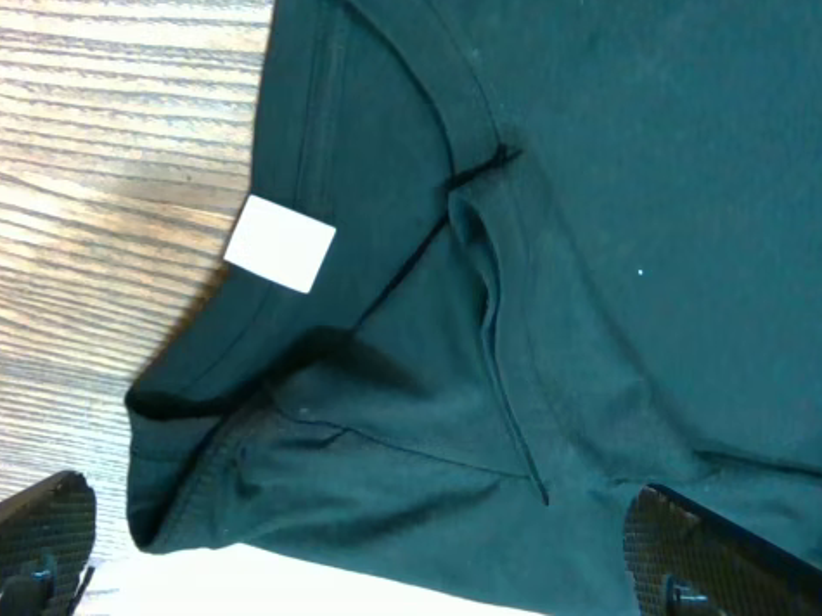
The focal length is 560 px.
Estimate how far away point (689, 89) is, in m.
0.216
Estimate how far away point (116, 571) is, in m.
0.255
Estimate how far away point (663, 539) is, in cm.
8.4
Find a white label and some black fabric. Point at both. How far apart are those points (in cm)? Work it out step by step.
White label: at (279, 244), depth ≈ 21.7 cm
Black fabric: at (601, 319), depth ≈ 23.8 cm
Difference in the image plane ≈ 13.7 cm
Depth difference = 23.8 - 21.7 = 2.1 cm
Distance = √(difference in the image plane² + depth difference²) = √(13.7² + 2.1²) = 13.9 cm
